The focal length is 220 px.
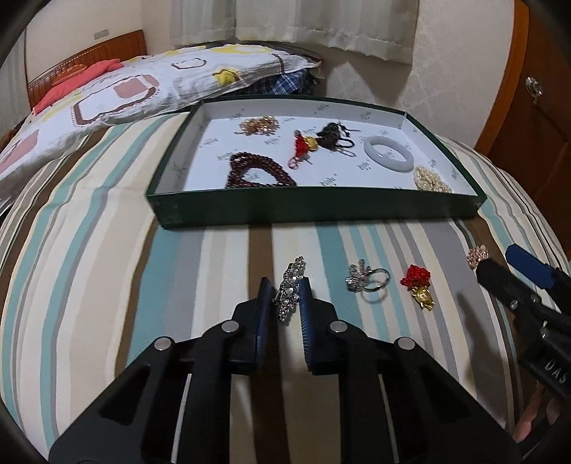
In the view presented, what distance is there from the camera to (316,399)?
0.289ft

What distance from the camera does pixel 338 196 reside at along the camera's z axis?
14.4 cm

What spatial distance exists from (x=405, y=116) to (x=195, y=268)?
1.219 feet

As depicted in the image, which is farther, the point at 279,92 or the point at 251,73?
the point at 279,92

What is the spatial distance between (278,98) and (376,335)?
0.297 metres

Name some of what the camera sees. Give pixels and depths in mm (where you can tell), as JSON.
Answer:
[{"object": "white jade bangle", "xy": [389, 154]}, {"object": "red tassel charm", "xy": [303, 148], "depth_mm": 214}, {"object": "long sparkly silver rhinestone clip", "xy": [290, 288], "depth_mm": 128}, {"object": "dark red bead bracelet", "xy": [257, 175]}, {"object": "table", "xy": [107, 271], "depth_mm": 119}, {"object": "silver ring", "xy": [368, 280]}]

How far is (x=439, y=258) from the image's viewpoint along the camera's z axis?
0.152 m

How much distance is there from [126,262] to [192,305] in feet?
0.210

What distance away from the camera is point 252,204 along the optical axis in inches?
5.58

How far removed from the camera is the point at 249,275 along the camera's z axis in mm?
133

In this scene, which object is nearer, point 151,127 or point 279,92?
point 151,127

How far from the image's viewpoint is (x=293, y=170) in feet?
0.671

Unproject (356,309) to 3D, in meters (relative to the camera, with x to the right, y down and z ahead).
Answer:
(0.043, 0.048, 0.123)

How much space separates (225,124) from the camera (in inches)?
10.32

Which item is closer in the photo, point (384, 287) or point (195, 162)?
point (384, 287)

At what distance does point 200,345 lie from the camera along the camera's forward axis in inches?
2.53

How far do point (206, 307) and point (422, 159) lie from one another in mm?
312

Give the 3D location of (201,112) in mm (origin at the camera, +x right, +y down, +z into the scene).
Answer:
(-114, -159, 252)
